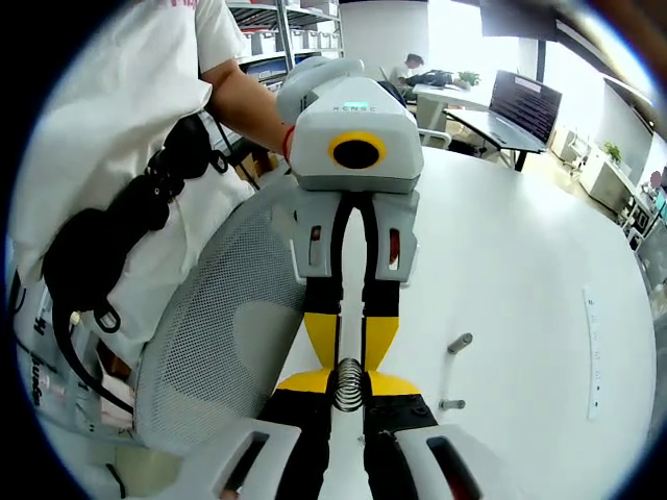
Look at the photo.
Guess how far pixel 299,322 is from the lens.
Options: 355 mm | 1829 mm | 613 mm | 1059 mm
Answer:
355 mm
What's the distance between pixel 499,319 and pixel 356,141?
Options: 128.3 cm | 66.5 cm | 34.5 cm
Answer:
34.5 cm
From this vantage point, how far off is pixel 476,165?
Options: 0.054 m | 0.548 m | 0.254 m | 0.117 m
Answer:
0.548 m
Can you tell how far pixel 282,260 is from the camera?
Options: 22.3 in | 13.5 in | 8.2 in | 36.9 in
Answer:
13.5 in
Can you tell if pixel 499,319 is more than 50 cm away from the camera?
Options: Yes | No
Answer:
No
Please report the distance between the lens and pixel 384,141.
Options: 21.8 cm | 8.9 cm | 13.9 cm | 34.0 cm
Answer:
8.9 cm
